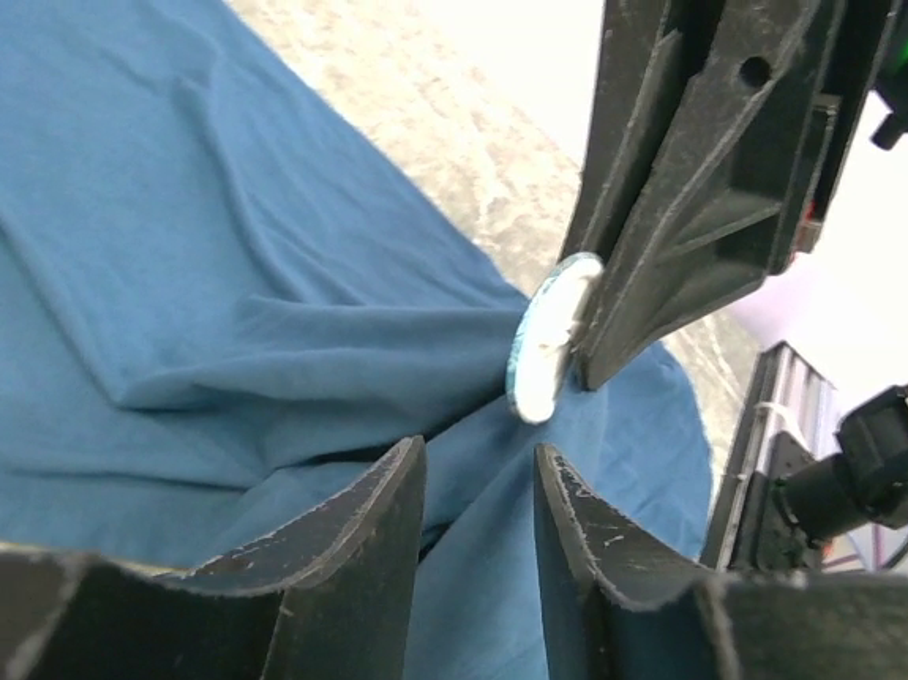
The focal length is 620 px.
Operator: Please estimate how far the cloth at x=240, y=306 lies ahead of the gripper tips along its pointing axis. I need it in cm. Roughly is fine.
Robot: 17
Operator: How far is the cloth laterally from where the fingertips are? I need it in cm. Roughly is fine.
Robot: left by 14
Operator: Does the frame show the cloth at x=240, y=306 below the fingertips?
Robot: no
